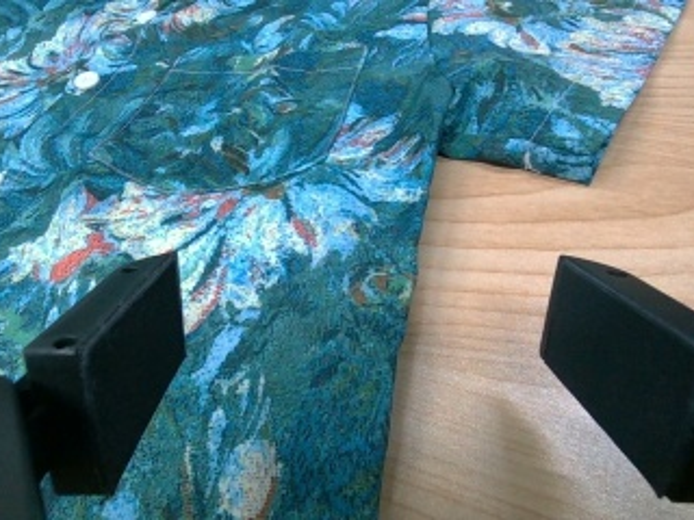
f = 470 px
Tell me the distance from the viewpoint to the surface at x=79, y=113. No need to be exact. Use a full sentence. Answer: The camera's distance to the surface at x=79, y=113 comes out to 218 mm.
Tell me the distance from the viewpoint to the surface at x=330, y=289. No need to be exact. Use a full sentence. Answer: The camera's distance to the surface at x=330, y=289 comes out to 126 mm.
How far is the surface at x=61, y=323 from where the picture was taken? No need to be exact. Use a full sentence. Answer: The surface at x=61, y=323 lies at roughly 68 mm from the camera.
